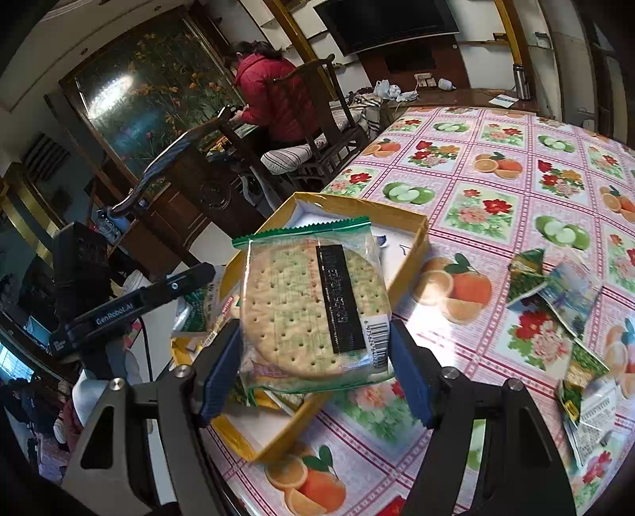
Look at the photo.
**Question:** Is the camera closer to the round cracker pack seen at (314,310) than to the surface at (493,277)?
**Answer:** Yes

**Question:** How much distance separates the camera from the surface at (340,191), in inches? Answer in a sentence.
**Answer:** Looking through the camera, the surface at (340,191) is about 16.2in away.

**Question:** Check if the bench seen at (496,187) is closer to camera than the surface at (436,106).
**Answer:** Yes

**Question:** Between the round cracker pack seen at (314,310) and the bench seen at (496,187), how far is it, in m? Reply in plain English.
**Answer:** Straight-line distance, the bench seen at (496,187) to the round cracker pack seen at (314,310): 0.333m.

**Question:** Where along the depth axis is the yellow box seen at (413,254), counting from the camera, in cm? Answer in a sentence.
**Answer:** The camera sees the yellow box seen at (413,254) at a depth of 23.5cm.

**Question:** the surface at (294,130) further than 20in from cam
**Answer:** Yes

